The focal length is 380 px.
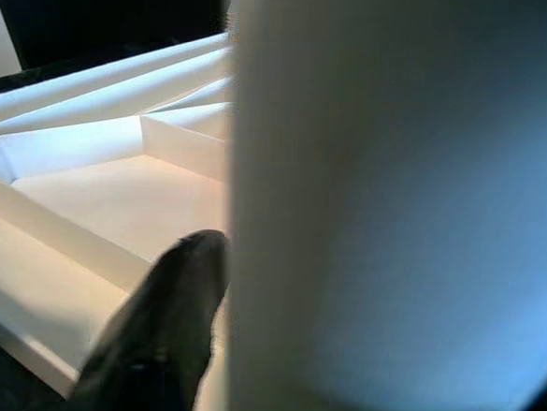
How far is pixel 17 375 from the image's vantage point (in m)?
0.143

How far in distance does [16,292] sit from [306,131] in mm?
170

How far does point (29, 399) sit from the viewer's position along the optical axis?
13.5 centimetres

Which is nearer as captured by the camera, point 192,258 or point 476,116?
point 476,116

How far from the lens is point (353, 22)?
0.059 meters

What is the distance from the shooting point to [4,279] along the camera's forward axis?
17.8cm

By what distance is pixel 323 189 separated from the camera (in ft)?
0.213

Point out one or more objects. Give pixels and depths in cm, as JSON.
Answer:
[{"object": "blurred leg", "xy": [390, 198], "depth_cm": 5.8}]

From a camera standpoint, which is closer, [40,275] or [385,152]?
[385,152]

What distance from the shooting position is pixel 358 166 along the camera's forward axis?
0.198ft

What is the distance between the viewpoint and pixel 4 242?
0.655 feet

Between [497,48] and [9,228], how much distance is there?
240 mm

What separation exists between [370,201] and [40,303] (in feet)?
0.543

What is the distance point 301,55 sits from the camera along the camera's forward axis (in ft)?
0.234

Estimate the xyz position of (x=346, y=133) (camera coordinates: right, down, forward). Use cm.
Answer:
(1.2, -1.2, 6.2)

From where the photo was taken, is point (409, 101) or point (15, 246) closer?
point (409, 101)

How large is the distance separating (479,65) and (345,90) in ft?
0.063

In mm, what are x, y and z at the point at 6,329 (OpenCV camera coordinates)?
(-108, 50, 151)
